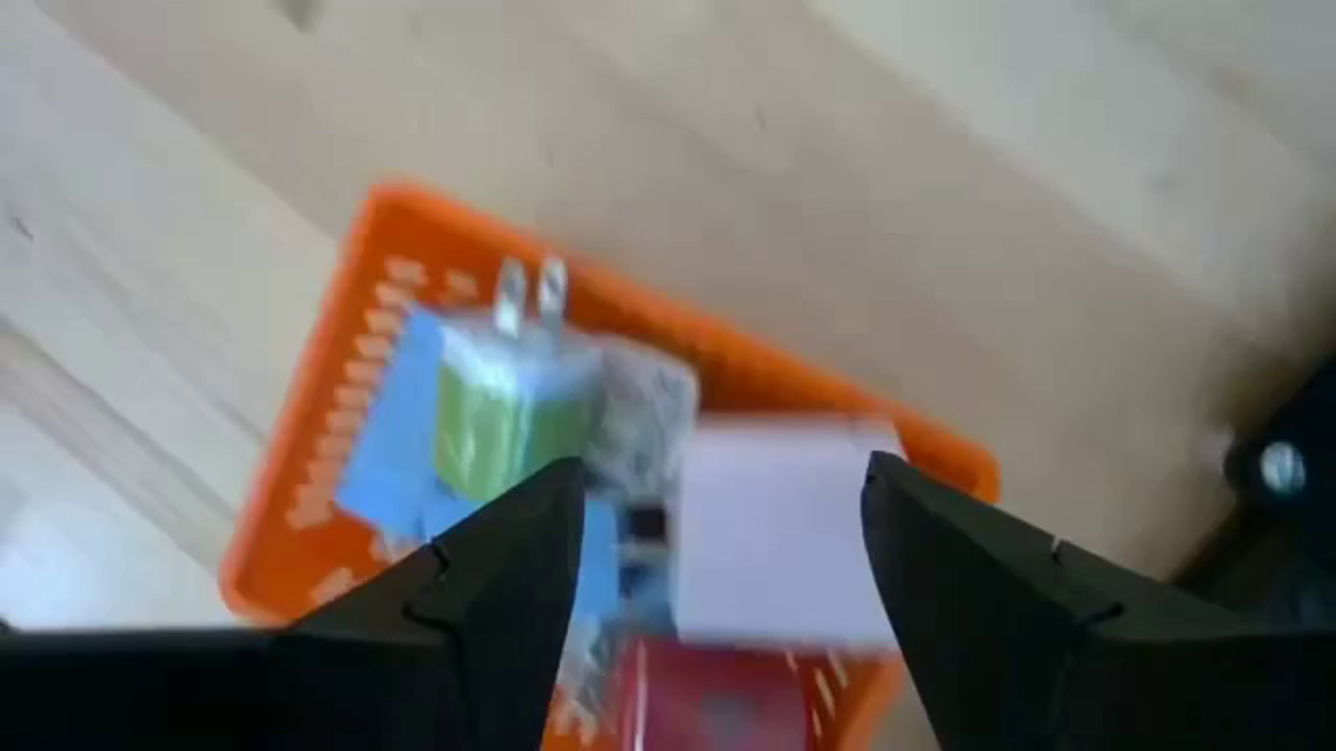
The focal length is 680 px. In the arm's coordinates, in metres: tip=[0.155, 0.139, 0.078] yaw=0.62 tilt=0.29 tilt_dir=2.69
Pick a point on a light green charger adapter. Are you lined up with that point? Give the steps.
Light green charger adapter: pixel (502, 397)
Going straight down, the gripper lands at: (735, 458)
Gap right in the image ~ -0.048 m
Gap up in the image ~ 0.010 m
Image right, in the arm's axes = (cos(yaw), sin(yaw)) = (cos(0.62), sin(0.62)) = (0.814, 0.581)
Image up, in the arm's axes = (-sin(yaw), cos(yaw)) = (-0.581, 0.814)
Move = gap right * image right + gap up * image up = -0.048 * (0.814, 0.581) + 0.010 * (-0.581, 0.814) = (-0.045, -0.020) m
Target = tip + move = (0.155, 0.139) + (-0.045, -0.020) = (0.110, 0.119) m
Distance to move = sqrt((-0.045)**2 + (-0.020)**2) = 0.049 m
Lined up (within 0.02 m)? 0.049 >= 0.02, so no
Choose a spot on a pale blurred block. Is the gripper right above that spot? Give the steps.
Pale blurred block: pixel (773, 520)
Going straight down, the gripper lands at: (735, 458)
Gap right in the image ~ 0.008 m
Gap up in the image ~ -0.012 m
Image right, in the arm's axes = (cos(yaw), sin(yaw)) = (cos(0.62), sin(0.62)) = (0.814, 0.581)
Image up, in the arm's axes = (-sin(yaw), cos(yaw)) = (-0.581, 0.814)
Move = gap right * image right + gap up * image up = 0.008 * (0.814, 0.581) + (-0.012) * (-0.581, 0.814) = (0.013, -0.005) m
Target = tip + move = (0.155, 0.139) + (0.013, -0.005) = (0.168, 0.134) m
Distance to move = sqrt(0.013**2 + (-0.005)**2) = 0.014 m
Lined up (within 0.02 m)? 0.014 < 0.02, so yes
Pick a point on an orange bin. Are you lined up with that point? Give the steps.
Orange bin: pixel (335, 426)
Going straight down, the gripper lands at: (735, 458)
Gap right in the image ~ -0.099 m
Gap up in the image ~ -0.002 m
Image right, in the arm's axes = (cos(yaw), sin(yaw)) = (cos(0.62), sin(0.62)) = (0.814, 0.581)
Image up, in the arm's axes = (-sin(yaw), cos(yaw)) = (-0.581, 0.814)
Move = gap right * image right + gap up * image up = -0.099 * (0.814, 0.581) + (-0.002) * (-0.581, 0.814) = (-0.079, -0.059) m
Target = tip + move = (0.155, 0.139) + (-0.079, -0.059) = (0.076, 0.080) m
Distance to move = sqrt((-0.079)**2 + (-0.059)**2) = 0.099 m
Lined up (within 0.02 m)? 0.099 >= 0.02, so no
